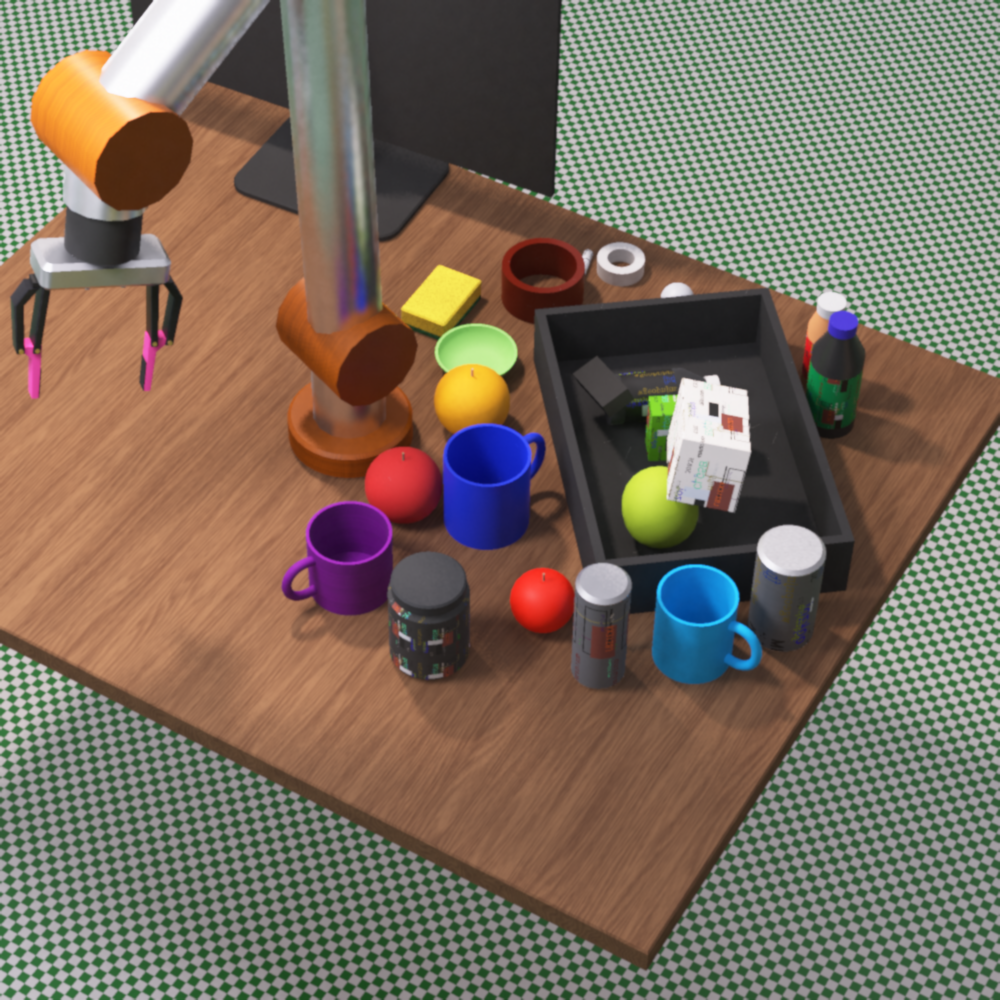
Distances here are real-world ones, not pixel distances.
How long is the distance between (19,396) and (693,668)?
0.81 m

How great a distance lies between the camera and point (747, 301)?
269.9 cm

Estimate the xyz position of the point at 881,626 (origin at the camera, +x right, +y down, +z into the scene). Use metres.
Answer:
(0.547, 0.181, 3.525)

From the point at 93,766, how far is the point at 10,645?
2.952ft

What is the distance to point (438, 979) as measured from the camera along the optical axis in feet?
10.22

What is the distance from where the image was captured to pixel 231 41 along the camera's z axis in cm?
215.1

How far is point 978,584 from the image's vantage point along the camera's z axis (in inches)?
141.06

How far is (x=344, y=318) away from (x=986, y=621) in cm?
141.5

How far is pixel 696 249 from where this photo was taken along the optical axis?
13.396 feet

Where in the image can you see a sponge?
(441, 302)

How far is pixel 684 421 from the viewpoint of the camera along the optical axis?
244.0 centimetres

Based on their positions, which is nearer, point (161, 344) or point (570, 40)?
point (161, 344)

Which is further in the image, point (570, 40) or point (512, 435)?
point (570, 40)

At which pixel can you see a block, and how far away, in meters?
[603,386], 2.593 meters

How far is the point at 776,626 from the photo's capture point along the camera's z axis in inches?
94.95

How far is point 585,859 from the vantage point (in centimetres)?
227.0

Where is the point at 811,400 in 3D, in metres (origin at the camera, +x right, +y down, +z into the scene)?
(0.332, -0.106, 2.625)

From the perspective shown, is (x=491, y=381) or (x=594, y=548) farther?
(x=491, y=381)

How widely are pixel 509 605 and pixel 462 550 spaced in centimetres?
8.8
